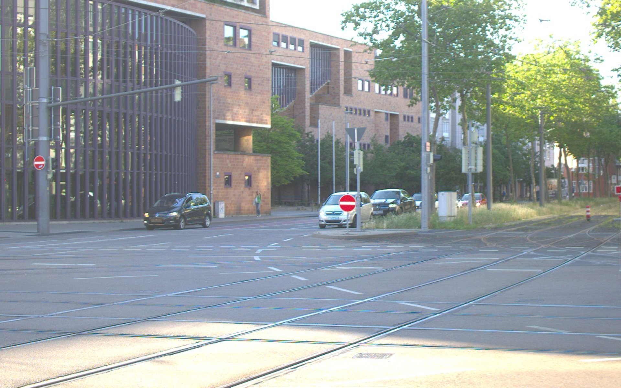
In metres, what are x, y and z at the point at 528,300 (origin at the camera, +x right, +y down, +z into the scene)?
(3.25, 1.63, 16.43)

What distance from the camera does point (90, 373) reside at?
9.87 metres

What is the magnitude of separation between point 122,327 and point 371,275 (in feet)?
30.3

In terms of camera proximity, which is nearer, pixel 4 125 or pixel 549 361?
pixel 549 361

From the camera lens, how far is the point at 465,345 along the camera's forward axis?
37.9 feet

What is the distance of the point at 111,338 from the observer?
40.8ft

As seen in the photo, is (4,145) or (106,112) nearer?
(4,145)

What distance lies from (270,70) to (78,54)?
74.1 feet

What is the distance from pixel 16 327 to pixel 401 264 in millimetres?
12405

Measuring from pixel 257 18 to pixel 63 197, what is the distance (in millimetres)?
24437

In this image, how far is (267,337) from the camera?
12373 millimetres

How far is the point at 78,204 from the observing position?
56.5 m

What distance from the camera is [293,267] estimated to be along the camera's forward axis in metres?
24.1

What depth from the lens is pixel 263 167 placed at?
76293 mm

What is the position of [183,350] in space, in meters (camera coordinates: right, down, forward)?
(-1.29, 1.64, 11.44)

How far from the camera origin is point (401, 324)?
44.4 feet

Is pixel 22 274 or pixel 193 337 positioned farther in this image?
pixel 22 274

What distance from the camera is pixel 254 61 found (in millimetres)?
75381

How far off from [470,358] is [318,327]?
9.81ft

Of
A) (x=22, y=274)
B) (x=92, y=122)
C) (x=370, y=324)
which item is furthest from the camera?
(x=92, y=122)

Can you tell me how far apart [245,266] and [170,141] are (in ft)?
129

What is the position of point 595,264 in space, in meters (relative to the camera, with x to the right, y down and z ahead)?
(6.25, 1.62, 24.14)

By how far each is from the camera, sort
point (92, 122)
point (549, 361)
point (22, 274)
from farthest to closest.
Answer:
point (92, 122), point (22, 274), point (549, 361)
